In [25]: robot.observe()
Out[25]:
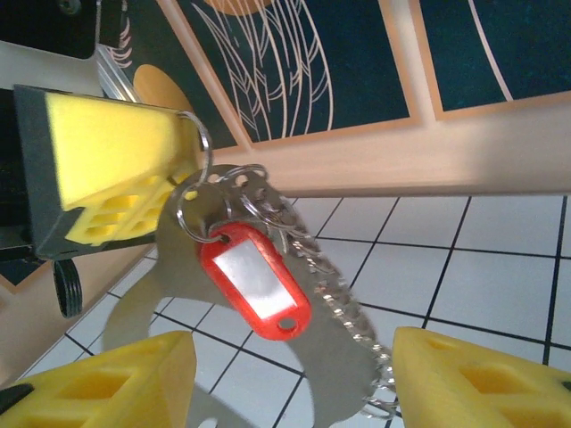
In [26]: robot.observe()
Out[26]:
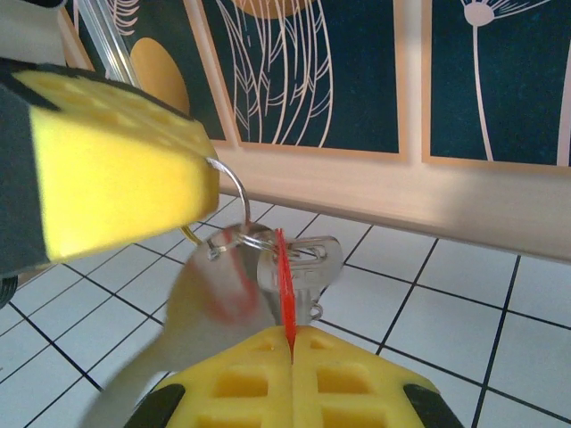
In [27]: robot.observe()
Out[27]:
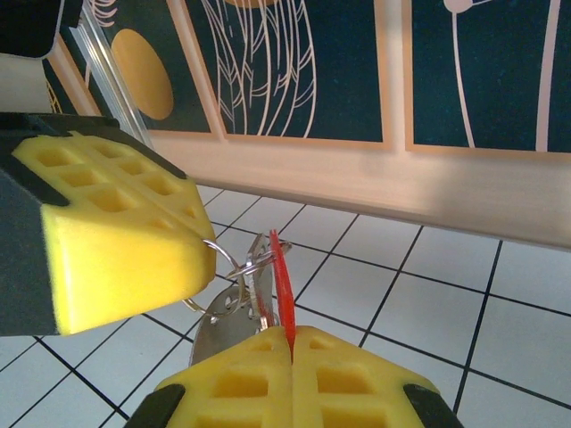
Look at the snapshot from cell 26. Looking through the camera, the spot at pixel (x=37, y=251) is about 82 mm away.
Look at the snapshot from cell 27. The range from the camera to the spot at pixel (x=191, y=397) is 61 mm.
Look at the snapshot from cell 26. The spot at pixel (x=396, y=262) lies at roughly 480 mm from the camera.
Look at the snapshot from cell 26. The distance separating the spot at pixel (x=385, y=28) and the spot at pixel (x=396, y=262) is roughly 296 mm.
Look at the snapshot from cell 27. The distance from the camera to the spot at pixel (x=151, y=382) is 392 mm.
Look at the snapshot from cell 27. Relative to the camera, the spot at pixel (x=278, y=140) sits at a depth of 610 mm.
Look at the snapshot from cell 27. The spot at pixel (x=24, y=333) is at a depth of 94 mm.
